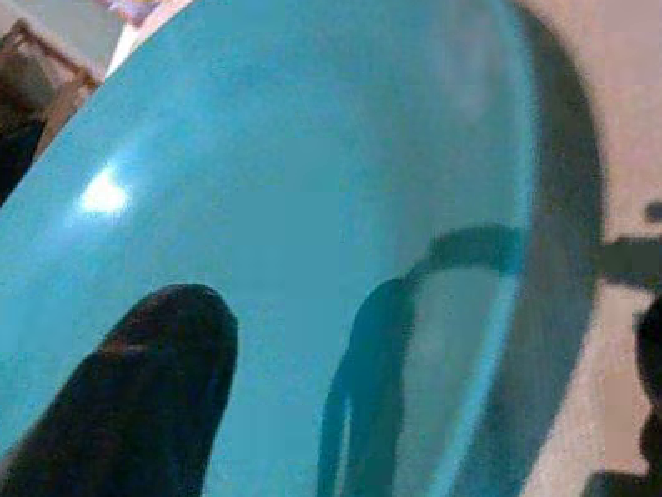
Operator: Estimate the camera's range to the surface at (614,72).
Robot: 5.0 in
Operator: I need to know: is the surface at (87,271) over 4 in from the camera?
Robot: yes
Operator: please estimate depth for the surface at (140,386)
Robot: 2.9 in
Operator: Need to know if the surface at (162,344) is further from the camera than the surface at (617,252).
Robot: no
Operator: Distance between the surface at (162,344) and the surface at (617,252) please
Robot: 2.9 in
